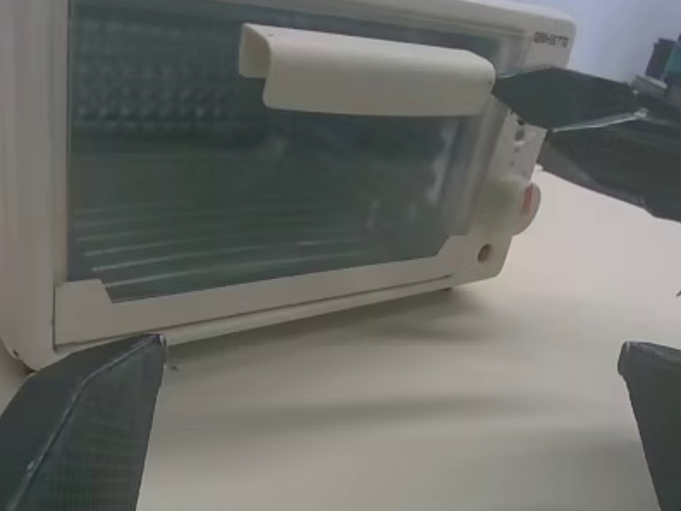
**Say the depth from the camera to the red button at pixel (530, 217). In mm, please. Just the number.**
418

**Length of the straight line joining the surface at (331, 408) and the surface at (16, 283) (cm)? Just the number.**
14.3

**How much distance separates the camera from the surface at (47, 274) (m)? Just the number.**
0.253

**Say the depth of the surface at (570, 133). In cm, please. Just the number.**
31.2

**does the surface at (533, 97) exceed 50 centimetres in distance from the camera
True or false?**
False.

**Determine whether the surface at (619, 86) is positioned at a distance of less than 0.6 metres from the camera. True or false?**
True.

